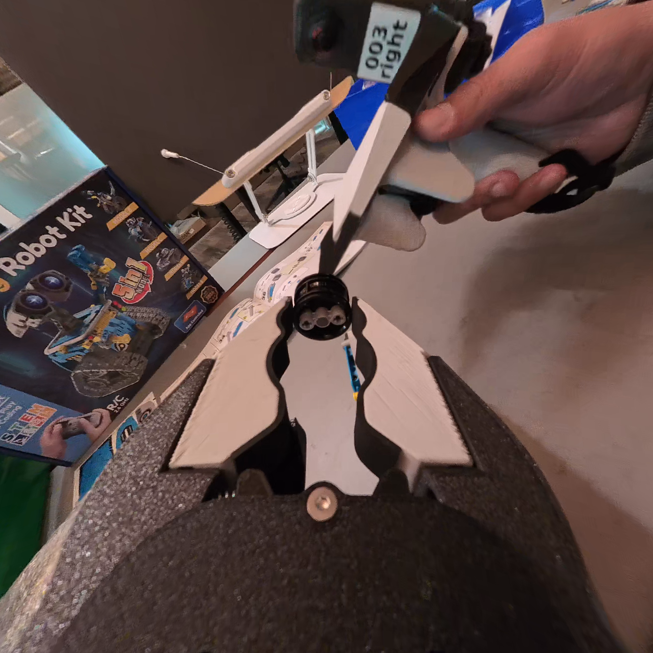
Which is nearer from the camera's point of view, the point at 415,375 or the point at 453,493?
the point at 453,493

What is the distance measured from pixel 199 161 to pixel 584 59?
420mm

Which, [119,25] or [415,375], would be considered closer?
[415,375]

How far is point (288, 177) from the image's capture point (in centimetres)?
259.1

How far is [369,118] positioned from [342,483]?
2.020 feet

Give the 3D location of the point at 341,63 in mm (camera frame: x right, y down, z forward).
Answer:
(10, -182, 190)

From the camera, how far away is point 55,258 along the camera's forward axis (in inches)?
12.28

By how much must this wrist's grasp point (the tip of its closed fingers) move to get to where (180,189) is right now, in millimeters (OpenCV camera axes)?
(-211, -184, 243)

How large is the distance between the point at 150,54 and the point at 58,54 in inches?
4.07

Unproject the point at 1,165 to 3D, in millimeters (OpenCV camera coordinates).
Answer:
(-3136, -1559, 2646)

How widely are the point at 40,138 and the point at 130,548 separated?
14.695ft

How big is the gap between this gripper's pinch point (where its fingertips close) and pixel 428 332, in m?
0.118

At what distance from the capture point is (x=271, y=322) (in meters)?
0.112

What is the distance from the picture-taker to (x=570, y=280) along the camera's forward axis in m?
0.200

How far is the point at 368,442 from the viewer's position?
0.239 feet

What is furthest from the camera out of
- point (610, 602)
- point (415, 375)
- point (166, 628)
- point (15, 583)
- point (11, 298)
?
point (11, 298)

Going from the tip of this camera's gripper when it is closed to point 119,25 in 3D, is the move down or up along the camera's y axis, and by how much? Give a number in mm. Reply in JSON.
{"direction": "up", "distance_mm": 366}

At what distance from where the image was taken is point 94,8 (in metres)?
0.338

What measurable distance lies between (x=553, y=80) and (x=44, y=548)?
0.464 m

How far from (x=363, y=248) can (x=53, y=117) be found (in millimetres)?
4399

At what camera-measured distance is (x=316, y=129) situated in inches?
150.41

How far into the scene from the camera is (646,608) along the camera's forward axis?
0.105 meters

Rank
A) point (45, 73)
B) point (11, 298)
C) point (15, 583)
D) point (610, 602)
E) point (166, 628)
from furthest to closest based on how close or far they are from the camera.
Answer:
1. point (45, 73)
2. point (11, 298)
3. point (15, 583)
4. point (610, 602)
5. point (166, 628)

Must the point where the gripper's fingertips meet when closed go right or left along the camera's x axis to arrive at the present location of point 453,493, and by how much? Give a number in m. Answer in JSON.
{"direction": "right", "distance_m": 0.026}

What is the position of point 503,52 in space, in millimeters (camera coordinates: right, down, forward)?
(303, -470, 469)

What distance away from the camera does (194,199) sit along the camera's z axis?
0.404 m

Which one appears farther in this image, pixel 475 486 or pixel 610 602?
pixel 610 602
